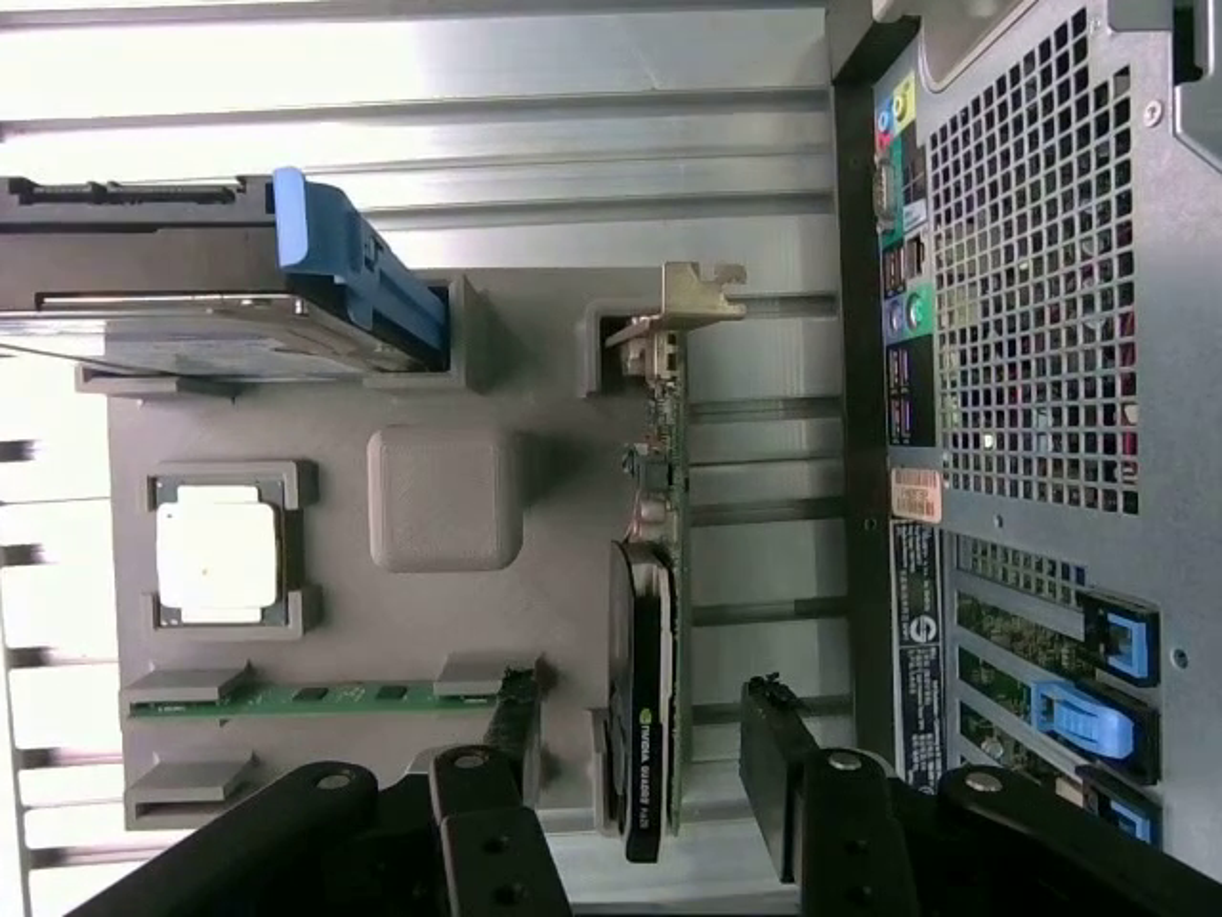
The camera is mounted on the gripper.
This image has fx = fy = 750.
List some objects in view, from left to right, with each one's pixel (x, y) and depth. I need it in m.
1. hard drive: [252, 335], 0.169 m
2. green RAM stick: [350, 698], 0.272 m
3. hard drive: [640, 738], 0.216 m

